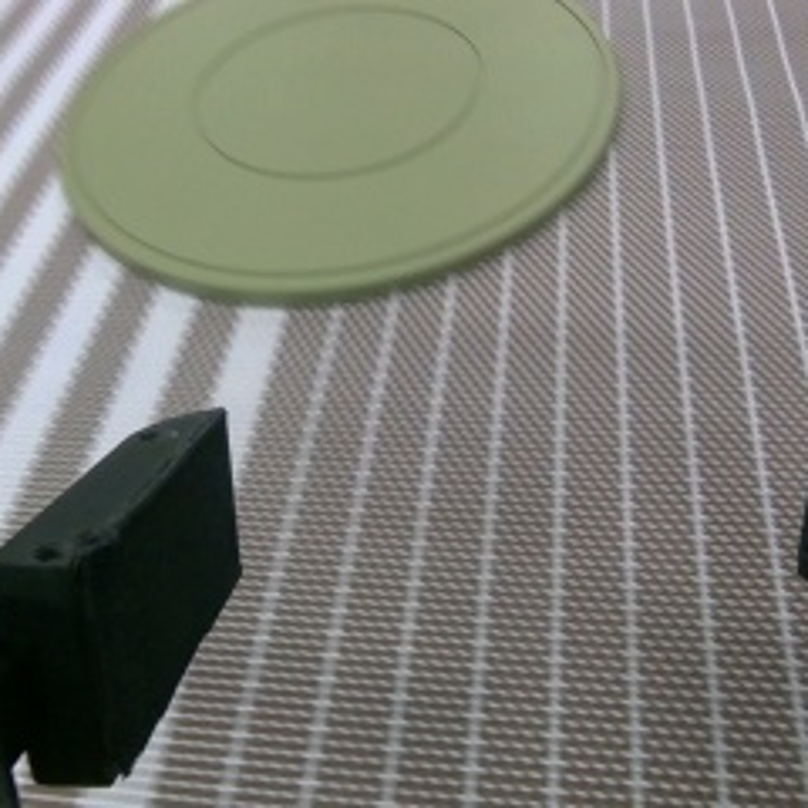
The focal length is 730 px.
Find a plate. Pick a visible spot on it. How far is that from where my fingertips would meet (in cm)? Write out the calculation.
Where the fingertips would meet: pixel (517, 446), depth ≈ 11.2 cm
Plate: pixel (338, 136), depth ≈ 20.0 cm
Ahead = object depth - fingertip depth = 20.0 - 11.2 = 8.8 cm
Right of the fingertips ≈ -4.2 cm
Down from the fingertips ≈ -8.0 cm
Straight-line distance = √(ahead² + right² + down²) = √(8.8² + (-4.2)² + (-8.0)²) = 12.6 cm
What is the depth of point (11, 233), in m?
0.193
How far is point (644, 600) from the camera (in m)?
0.128
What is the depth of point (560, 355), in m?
0.159
